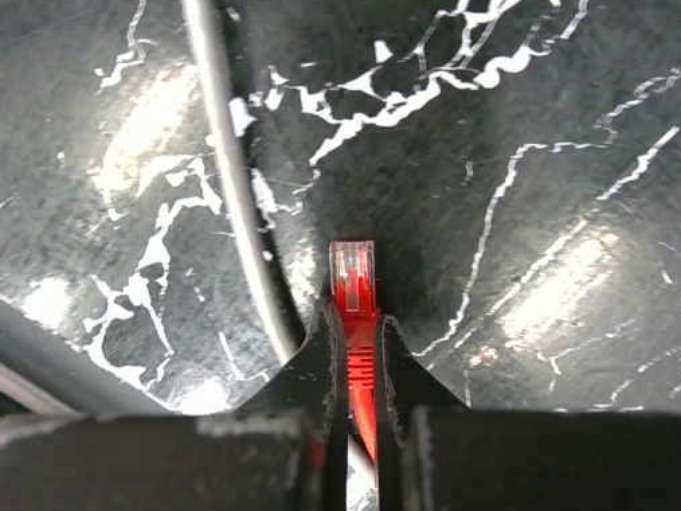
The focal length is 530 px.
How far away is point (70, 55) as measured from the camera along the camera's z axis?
136 millimetres

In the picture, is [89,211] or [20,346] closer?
[89,211]

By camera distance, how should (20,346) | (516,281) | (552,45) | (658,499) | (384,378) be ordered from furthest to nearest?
1. (20,346)
2. (516,281)
3. (552,45)
4. (384,378)
5. (658,499)

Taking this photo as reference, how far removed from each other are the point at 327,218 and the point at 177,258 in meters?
0.04

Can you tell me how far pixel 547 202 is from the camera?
13.5cm

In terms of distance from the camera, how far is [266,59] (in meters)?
0.13

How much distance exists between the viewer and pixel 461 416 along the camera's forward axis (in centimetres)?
3.8

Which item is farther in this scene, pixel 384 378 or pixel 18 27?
pixel 18 27

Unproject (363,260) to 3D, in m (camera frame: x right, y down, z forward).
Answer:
(0.006, 0.001, 0.141)

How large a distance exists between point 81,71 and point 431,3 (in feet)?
0.29

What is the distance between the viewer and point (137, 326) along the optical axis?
161mm

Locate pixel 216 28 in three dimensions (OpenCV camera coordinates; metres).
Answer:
(-0.028, -0.052, 0.123)

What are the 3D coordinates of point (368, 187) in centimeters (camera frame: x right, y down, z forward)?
(0.8, -1.8, 13.9)

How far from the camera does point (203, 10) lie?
4.64 inches

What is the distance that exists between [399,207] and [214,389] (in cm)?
8.2

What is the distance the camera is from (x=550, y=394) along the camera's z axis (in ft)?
0.51

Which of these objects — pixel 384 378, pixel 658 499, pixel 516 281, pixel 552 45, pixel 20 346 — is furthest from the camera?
pixel 20 346

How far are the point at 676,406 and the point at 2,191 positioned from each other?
0.20m

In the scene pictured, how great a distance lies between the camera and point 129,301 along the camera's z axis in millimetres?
159

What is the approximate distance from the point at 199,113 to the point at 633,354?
0.452 feet

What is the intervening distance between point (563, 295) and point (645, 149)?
4.3cm

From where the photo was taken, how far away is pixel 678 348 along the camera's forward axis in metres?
0.14
